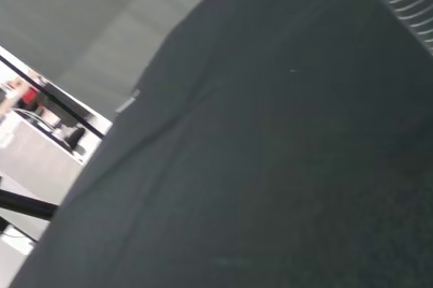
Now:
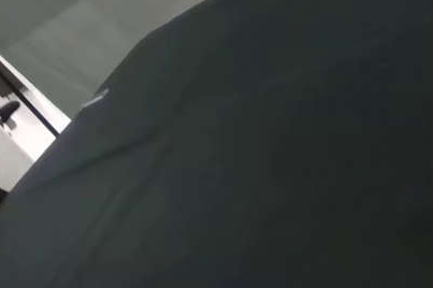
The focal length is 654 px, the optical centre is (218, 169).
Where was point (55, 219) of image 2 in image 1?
[96, 218]
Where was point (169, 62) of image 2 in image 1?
[191, 48]
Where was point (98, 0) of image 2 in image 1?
[136, 12]
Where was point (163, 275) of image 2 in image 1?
[186, 247]
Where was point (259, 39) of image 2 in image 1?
[269, 2]
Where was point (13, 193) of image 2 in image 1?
[63, 204]
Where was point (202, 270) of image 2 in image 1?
[219, 233]
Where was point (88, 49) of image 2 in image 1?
[136, 63]
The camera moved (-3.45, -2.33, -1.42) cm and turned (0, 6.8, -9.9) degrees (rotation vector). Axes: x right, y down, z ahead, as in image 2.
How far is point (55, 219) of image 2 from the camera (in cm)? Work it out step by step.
Match in image 1: (96, 218)
Lens distortion: small
Without the rotation = (96, 218) rotated by (0, -6.8, 9.9) degrees = (7, 190)
Disparity in x = 7 − 55 = -48 px
Pixels from centre = 7 − 218 = -211 px
Depth = (focal length × move right − pixels from centre × move ahead) ÷ disparity = (654 × (-3.45) − (-211) × (-1.42)) ÷ (-48) = (-2256.3 − 299.62) ÷ (-48) = -2555.92 ÷ (-48) = 53.2 cm
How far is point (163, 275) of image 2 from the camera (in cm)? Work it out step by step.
Match in image 1: (186, 247)
Lens distortion: small
Without the rotation = (186, 247) rotated by (0, -6.8, 9.9) degrees = (95, 235)
Disparity in x = 95 − 163 = -68 px
Pixels from centre = 95 − 218 = -123 px
Depth = (focal length × move right − pixels from centre × move ahead) ÷ disparity = (654 × (-3.45) − (-123) × (-1.42)) ÷ (-68) = (-2256.3 − 174.66) ÷ (-68) = -2430.96 ÷ (-68) = 35.7 cm
